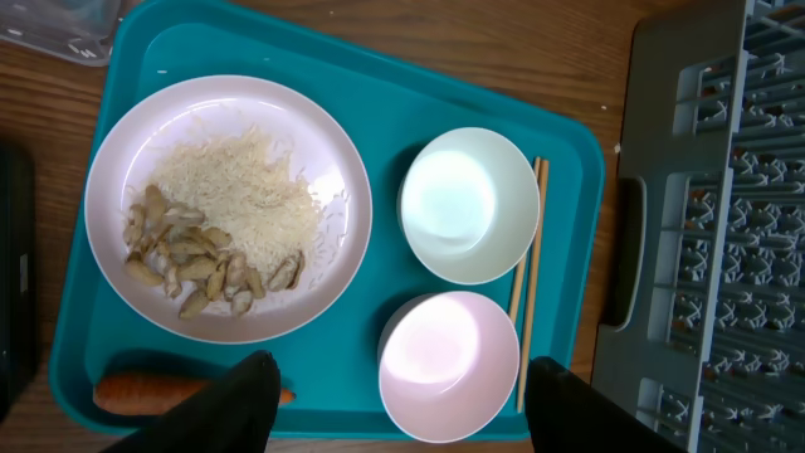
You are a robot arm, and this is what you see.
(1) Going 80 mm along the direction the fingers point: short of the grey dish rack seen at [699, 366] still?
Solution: yes
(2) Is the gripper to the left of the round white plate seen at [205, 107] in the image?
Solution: no
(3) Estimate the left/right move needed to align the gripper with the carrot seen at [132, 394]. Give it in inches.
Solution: left by 6.9 in
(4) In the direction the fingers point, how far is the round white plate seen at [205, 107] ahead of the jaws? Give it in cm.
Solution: 22.1 cm
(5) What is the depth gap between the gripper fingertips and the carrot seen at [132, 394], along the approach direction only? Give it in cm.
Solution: 11.7 cm
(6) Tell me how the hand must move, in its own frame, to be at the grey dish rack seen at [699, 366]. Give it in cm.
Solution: right by 24.4 cm, then down by 17.7 cm, then forward by 17.8 cm
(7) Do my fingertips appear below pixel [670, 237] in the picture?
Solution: yes
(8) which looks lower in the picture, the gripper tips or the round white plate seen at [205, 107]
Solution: the gripper tips
